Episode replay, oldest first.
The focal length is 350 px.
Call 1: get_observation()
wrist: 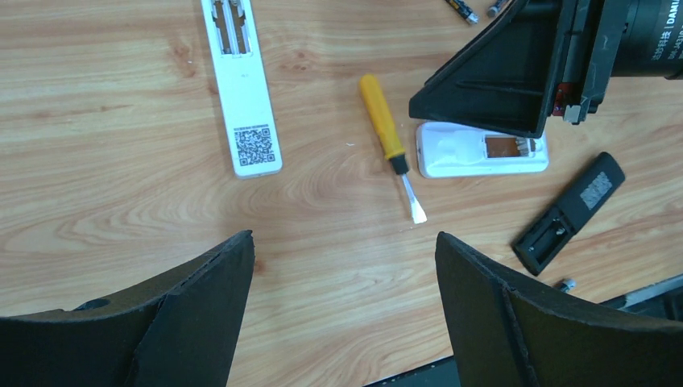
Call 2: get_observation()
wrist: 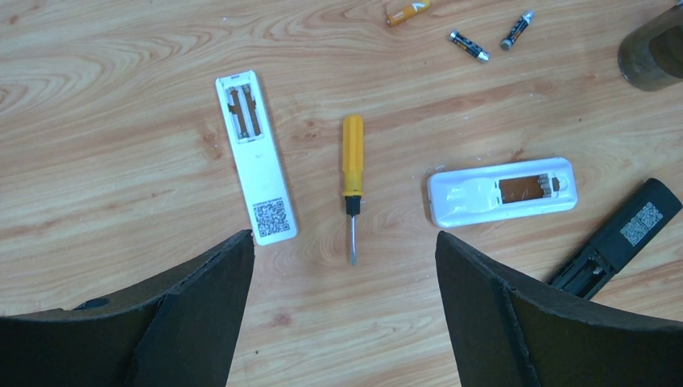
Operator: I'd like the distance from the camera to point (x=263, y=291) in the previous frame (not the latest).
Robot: 10.6 in.
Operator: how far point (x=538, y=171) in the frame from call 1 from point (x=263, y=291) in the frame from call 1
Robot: 10.7 in.
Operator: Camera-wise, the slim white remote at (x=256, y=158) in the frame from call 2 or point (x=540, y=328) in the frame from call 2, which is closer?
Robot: Point (x=540, y=328) in the frame from call 2.
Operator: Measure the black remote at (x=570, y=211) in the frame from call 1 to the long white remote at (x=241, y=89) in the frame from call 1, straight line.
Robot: 12.5 in.
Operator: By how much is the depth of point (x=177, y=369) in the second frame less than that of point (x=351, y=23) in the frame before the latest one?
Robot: 8.9 in.
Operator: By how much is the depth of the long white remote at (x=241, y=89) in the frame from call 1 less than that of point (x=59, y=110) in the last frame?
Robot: 2.1 in.
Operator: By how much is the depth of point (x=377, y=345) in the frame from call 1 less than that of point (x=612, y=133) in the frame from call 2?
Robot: 1.7 in.
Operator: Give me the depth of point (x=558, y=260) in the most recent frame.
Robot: 12.7 in.
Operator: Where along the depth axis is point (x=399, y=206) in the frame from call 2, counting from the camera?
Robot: 12.5 in.
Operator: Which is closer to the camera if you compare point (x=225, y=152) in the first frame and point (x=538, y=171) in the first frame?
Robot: Point (x=225, y=152) in the first frame.
